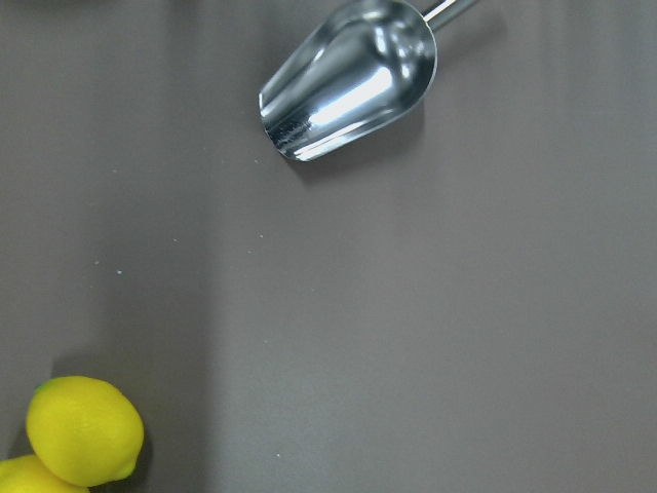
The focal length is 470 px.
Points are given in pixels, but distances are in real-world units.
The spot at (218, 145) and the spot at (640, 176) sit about 0.364 meters from each other.
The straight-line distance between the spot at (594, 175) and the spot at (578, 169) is 0.015 meters.
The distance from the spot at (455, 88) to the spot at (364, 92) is 0.087 meters.
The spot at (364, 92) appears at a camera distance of 0.376 meters.
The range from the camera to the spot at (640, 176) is 0.413 meters.
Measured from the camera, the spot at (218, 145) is 0.395 meters away.
